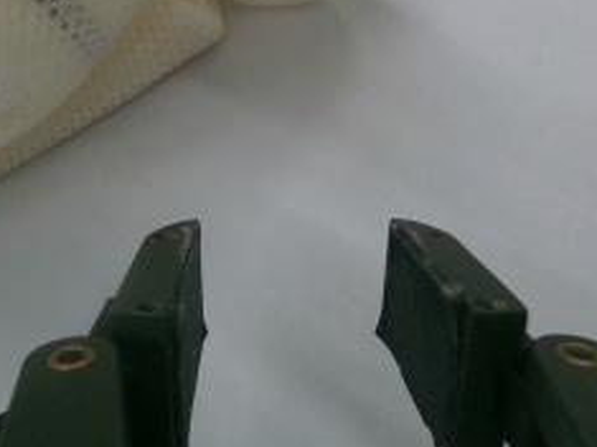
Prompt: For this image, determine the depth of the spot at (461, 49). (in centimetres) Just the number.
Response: 19.9

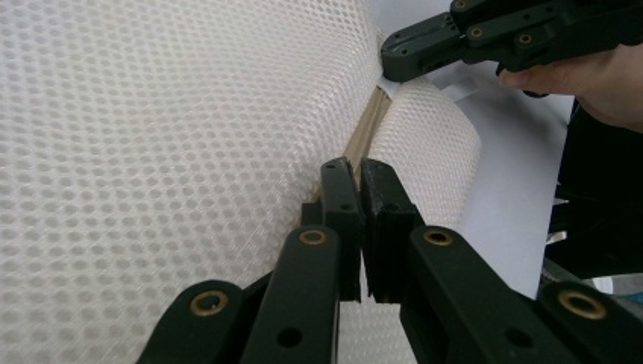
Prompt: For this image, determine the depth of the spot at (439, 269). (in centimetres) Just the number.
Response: 6.3

